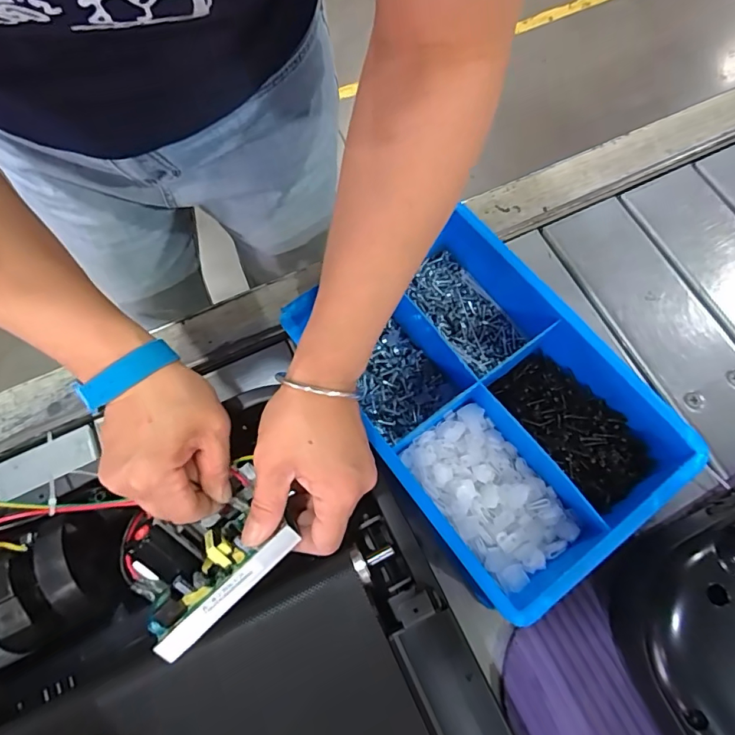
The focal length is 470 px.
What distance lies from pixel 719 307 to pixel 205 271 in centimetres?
66.9

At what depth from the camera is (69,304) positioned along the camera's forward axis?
289mm

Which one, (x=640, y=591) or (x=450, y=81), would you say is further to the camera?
(x=640, y=591)

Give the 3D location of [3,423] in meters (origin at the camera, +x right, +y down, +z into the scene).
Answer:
(-0.354, 0.054, 0.455)

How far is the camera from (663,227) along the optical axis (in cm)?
50.7

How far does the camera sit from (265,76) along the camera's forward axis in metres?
0.364

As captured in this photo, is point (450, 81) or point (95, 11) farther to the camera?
point (450, 81)

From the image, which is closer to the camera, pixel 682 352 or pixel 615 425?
pixel 615 425

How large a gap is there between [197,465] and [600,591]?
333 millimetres

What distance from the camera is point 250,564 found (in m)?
0.317

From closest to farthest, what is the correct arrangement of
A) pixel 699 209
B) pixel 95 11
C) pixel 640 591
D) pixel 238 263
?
pixel 95 11, pixel 640 591, pixel 699 209, pixel 238 263

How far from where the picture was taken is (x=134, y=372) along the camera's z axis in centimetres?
30.5

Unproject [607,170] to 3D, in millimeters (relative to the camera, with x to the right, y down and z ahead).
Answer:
(272, -224, 531)

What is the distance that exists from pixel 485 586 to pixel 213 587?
0.186m

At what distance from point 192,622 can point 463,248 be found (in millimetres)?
379

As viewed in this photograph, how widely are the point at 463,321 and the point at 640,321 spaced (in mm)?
184

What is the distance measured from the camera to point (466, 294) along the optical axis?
46.8 centimetres

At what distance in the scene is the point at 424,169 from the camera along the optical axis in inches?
10.51

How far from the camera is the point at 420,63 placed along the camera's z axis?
24.7 cm

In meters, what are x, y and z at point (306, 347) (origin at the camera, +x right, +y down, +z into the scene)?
(-0.039, -0.013, 0.300)

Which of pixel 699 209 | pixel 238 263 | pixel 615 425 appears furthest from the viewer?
pixel 238 263

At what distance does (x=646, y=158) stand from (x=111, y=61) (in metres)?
0.536

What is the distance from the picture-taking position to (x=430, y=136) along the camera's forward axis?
26.0cm
